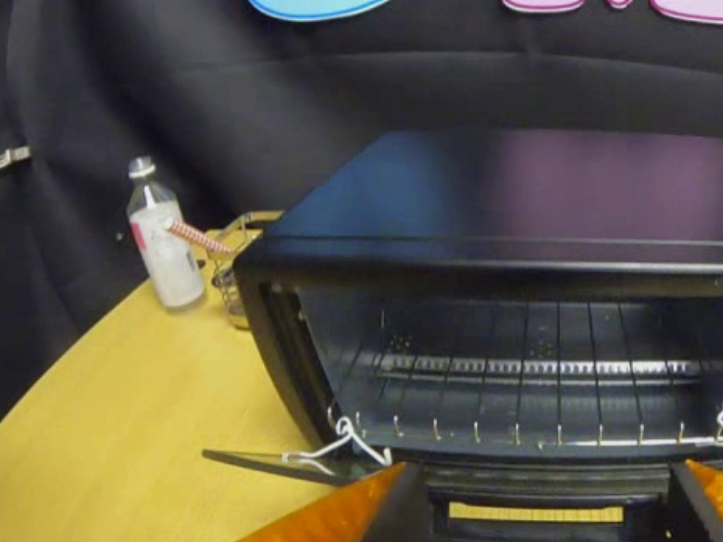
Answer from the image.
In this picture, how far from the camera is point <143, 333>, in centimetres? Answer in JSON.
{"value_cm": 59.0}

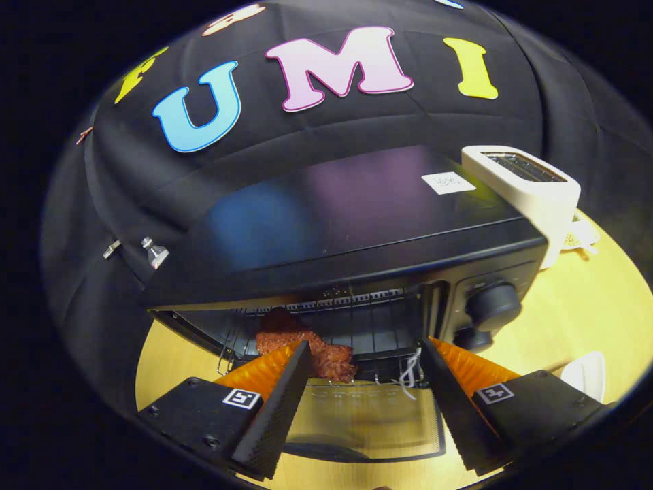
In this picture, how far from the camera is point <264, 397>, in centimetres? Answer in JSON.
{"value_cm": 7.3}

